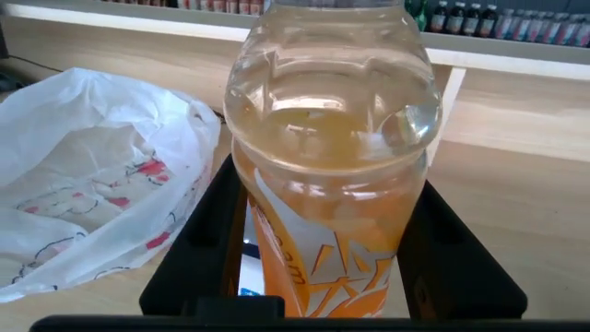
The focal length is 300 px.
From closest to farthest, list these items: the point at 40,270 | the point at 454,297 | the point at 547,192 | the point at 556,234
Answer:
the point at 454,297 < the point at 40,270 < the point at 556,234 < the point at 547,192

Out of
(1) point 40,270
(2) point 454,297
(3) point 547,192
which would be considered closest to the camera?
(2) point 454,297

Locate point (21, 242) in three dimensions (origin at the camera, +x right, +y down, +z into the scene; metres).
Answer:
(-0.280, 0.078, 0.314)

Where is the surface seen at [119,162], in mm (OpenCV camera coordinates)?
(-256, -6, 449)

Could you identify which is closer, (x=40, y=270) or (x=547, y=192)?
(x=40, y=270)

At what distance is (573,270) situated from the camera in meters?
0.331

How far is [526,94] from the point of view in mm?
487

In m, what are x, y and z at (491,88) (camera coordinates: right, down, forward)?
(0.327, -0.130, 0.494)

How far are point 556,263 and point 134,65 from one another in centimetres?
75.9

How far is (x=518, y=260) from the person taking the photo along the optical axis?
33.9cm

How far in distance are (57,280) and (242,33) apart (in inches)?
14.53

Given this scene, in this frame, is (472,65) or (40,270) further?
(472,65)

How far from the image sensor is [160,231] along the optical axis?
316 mm

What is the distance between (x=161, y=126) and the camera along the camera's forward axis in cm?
46.8

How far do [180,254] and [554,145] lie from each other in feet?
2.145

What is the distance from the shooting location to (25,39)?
25.49 inches

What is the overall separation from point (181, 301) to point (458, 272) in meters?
0.065

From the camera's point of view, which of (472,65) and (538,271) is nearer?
(538,271)

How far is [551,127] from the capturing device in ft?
1.651

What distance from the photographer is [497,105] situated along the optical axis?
50.6cm

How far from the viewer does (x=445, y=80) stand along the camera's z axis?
0.418 metres

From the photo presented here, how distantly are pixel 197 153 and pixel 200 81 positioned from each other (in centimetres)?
27.8
